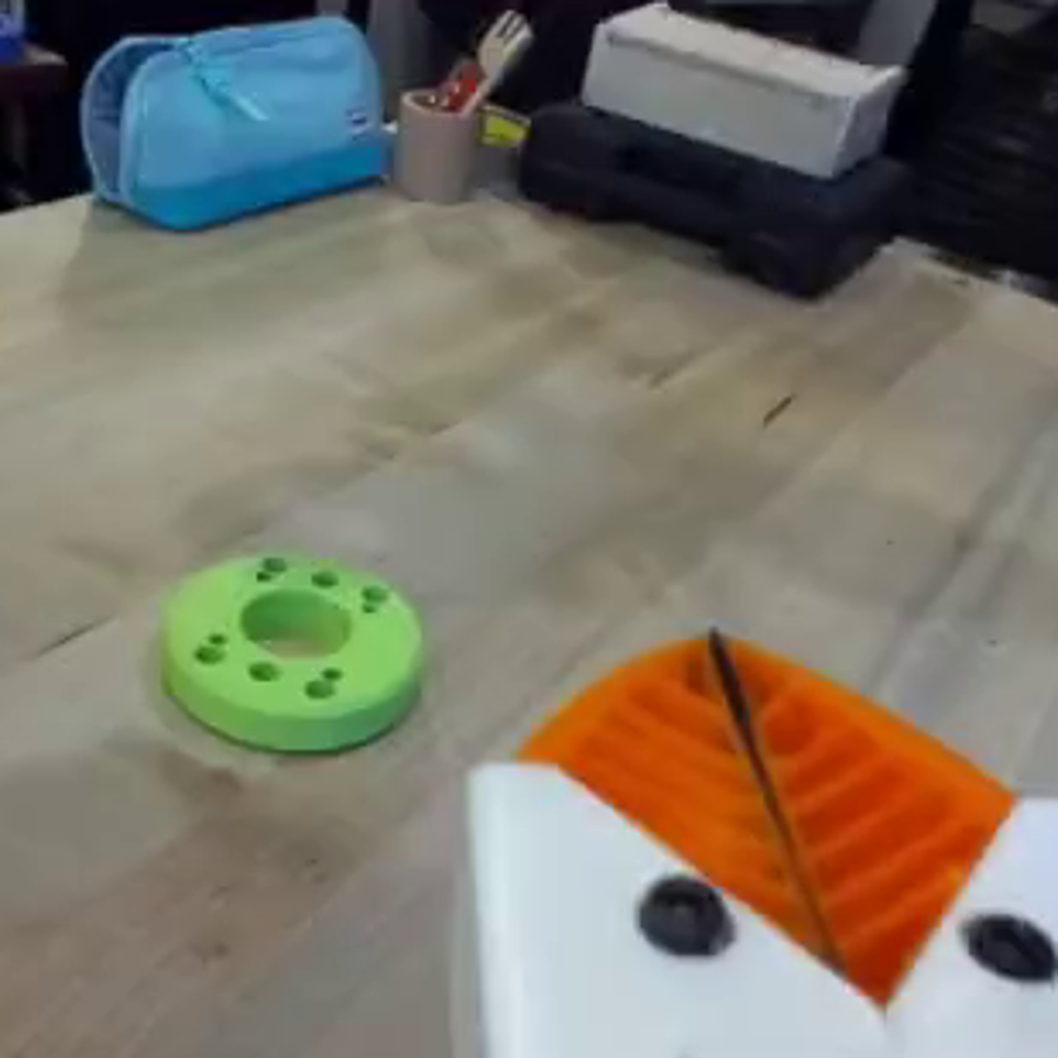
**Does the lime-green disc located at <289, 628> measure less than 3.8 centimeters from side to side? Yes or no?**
No.

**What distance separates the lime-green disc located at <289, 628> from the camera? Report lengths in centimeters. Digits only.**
44.5

